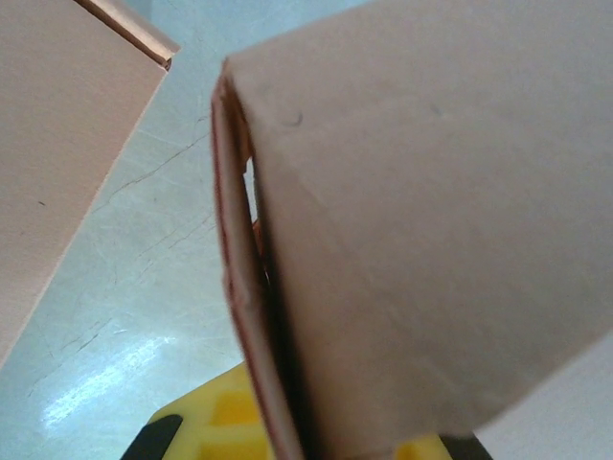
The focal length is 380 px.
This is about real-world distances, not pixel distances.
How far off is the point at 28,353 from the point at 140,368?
4.4 centimetres

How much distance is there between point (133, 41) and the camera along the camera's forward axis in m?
0.102

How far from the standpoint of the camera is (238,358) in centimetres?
19.9

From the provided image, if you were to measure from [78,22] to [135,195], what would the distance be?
70 millimetres

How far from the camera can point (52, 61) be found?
0.302ft

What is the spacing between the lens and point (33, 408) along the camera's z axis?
0.482ft

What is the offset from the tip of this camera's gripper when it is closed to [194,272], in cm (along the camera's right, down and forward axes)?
(-5.0, -1.6, 8.0)

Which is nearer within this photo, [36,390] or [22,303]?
[22,303]

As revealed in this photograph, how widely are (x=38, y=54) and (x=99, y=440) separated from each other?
158 mm

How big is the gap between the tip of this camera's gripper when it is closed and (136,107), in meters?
0.085

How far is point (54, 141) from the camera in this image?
9.6cm

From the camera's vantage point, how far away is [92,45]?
9.6 centimetres

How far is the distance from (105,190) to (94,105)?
0.169 ft

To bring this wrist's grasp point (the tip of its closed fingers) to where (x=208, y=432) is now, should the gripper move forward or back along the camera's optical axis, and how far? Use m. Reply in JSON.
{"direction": "back", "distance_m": 0.035}

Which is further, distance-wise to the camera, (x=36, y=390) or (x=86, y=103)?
(x=36, y=390)

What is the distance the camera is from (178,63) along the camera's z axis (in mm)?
148

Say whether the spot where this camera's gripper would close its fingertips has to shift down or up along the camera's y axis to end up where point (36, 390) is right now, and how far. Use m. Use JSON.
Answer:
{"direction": "down", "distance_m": 0.027}

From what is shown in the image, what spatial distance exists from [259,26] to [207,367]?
0.535 feet

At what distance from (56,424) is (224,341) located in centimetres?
7.6

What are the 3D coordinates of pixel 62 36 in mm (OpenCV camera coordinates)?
(-59, -48, 92)

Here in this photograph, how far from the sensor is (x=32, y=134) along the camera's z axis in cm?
9.3

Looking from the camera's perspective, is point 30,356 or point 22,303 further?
point 30,356

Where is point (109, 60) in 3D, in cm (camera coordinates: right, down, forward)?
(-5.1, -4.5, 9.9)

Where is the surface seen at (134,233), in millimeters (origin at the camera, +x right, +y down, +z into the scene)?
(-68, 1, 154)

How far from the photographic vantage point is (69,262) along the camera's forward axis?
142 mm
